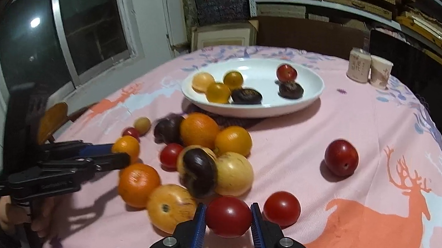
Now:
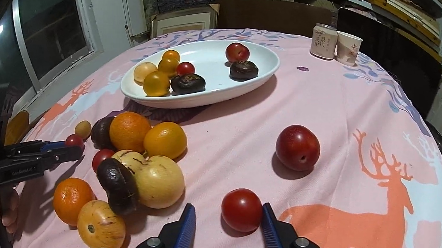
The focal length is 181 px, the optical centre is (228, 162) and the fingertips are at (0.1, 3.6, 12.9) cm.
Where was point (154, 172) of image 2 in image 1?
[234, 164]
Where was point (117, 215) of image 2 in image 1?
[193, 198]
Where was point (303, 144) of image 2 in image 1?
[347, 154]
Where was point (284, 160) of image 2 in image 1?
[331, 166]
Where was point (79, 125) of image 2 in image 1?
[138, 121]
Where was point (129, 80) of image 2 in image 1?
[189, 87]
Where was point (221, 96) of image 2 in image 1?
[276, 111]
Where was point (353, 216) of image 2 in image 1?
[381, 216]
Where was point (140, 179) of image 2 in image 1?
[220, 168]
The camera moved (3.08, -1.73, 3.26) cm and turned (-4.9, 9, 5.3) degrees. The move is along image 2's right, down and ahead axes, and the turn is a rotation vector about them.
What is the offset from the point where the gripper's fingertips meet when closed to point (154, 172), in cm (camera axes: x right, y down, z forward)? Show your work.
Match in image 1: (234, 164)
Lens distortion: small
With the camera's turn undone = (234, 164) rotated by (4.9, -9, -5.3) degrees = (205, 149)
Parallax in x = 205 − 154 = 51 px
Pixels from centre = 205 − 228 = -23 px
Depth = (focal length × move right − pixels from centre × move ahead) ÷ parallax = (181 × 3.08 − (-23) × 3.26) ÷ 51 = (557.48 − (-74.98)) ÷ 51 = 632.46 ÷ 51 = 12.4 cm
Right of the camera ≈ -5.4 cm
Down from the camera ≈ 0.7 cm
Offset = (right, down, depth) − fingertips = (-5.4, 0.7, 12.4) − (0.1, 3.6, 12.9) = (-5.5, -2.9, -0.5) cm
If I closed now, would that point be between the fingertips? no
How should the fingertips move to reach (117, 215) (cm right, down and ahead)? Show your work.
Match in image 1: (193, 198)
Lens distortion: too large to triangulate
Depth by eye ≈ 11.0 cm
Right of the camera ≈ -8.1 cm
Down from the camera ≈ 3.8 cm
Offset = (right, down, depth) − fingertips = (-8.1, 3.8, 11.0) − (0.1, 3.6, 12.9) = (-8.2, 0.2, -1.9) cm
If I closed now, would that point be between the fingertips? no
